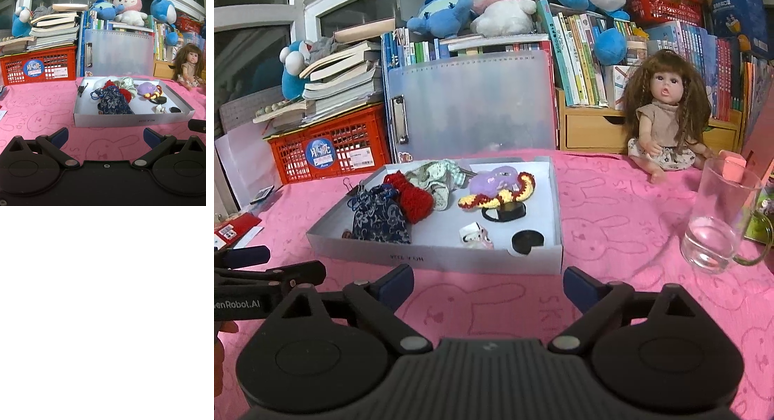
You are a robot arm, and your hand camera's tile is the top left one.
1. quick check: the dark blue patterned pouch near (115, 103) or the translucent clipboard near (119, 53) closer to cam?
The dark blue patterned pouch
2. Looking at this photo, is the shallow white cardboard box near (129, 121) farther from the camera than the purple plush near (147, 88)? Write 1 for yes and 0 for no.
0
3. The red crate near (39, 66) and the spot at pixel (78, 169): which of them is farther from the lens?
The red crate near (39, 66)
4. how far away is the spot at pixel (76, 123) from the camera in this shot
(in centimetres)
23.2 centimetres
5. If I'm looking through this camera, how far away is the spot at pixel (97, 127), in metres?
0.240 metres
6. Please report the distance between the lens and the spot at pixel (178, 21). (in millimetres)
502 millimetres
